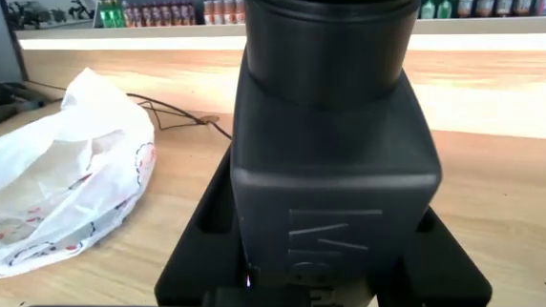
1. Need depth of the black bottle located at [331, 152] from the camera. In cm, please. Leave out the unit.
6
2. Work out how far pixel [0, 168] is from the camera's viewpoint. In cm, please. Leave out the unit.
44
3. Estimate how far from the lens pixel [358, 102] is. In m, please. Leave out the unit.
0.06
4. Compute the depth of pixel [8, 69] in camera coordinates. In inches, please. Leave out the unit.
24
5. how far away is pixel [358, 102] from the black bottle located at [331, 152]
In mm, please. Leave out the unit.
13
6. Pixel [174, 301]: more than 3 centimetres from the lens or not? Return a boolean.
true
